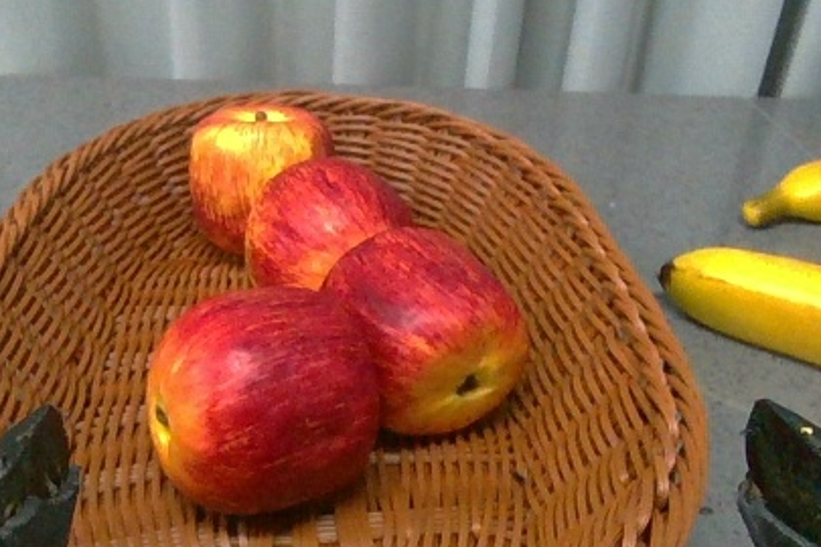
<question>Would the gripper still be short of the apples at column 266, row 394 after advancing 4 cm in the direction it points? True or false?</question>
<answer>true</answer>
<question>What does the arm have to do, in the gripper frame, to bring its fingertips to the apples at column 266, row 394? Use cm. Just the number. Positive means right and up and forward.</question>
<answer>-2.4, -8.1, 10.0</answer>
